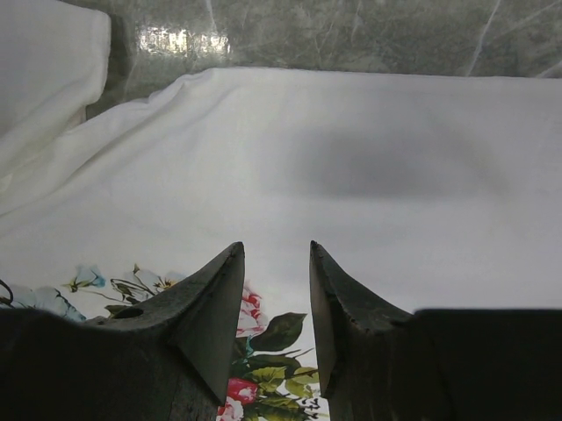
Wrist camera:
The horizontal offset in the image from the tool tip to the white cloth seen at <55, 41> is 10.9 cm left.
